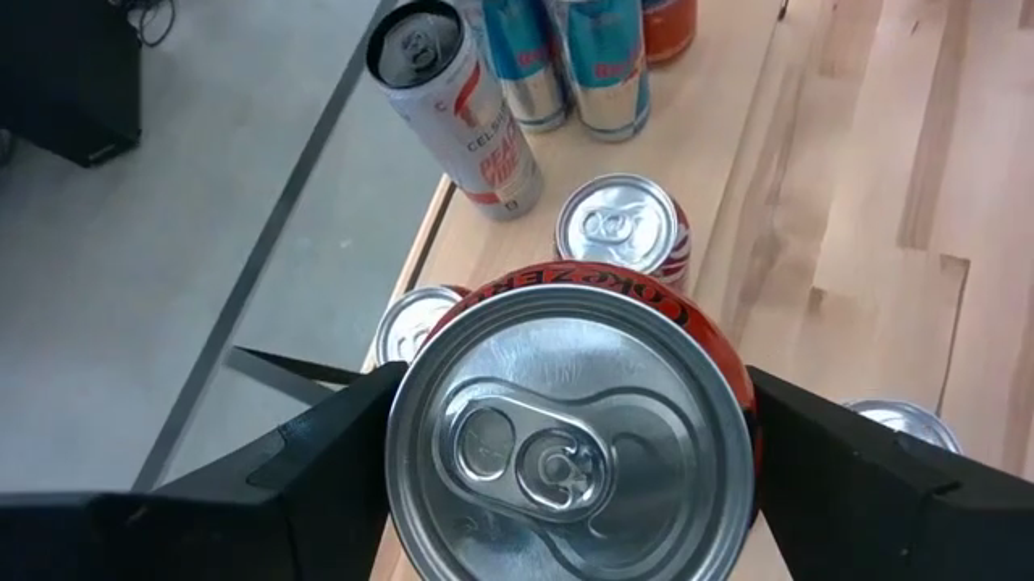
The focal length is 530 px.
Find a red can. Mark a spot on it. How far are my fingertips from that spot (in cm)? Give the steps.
Where the fingertips would meet: pixel (570, 386), depth ≈ 11.0 cm
Red can: pixel (569, 428), depth ≈ 7.4 cm
Ahead = object depth − fingertip depth = 7.4 − 11.0 = -3.6 cm
Right of the fingertips ≈ -0.3 cm
Down from the fingertips ≈ 0.0 cm
Total distance = √(ahead² + right² + down²) = √((-3.6)² + (-0.3)² + 0.0²) = 3.6 cm
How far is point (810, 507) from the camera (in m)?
0.08
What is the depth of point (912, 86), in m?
0.38
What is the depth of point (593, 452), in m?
0.07
